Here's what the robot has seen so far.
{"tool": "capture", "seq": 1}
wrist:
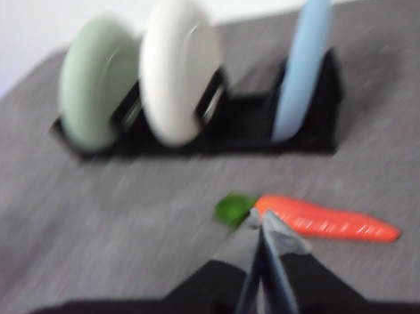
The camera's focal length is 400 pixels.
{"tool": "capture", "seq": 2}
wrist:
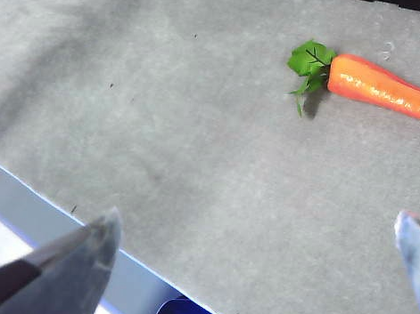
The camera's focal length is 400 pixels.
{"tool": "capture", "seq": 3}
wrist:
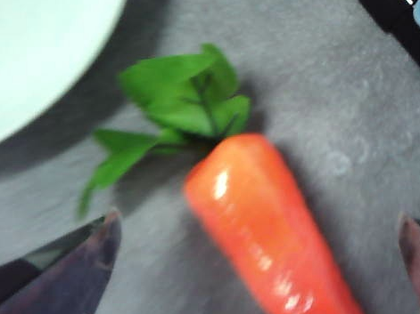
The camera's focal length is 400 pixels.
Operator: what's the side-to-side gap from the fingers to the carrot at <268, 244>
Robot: Right: 0.1in.
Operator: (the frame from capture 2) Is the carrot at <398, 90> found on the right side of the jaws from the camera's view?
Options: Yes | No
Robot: Yes
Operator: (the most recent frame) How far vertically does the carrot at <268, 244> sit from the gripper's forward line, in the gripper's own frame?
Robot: Down: 0.5in.
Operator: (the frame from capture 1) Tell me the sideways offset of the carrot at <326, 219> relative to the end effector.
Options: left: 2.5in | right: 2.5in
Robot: right: 2.5in
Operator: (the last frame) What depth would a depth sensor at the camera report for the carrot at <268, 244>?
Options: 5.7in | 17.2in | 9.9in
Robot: 5.7in
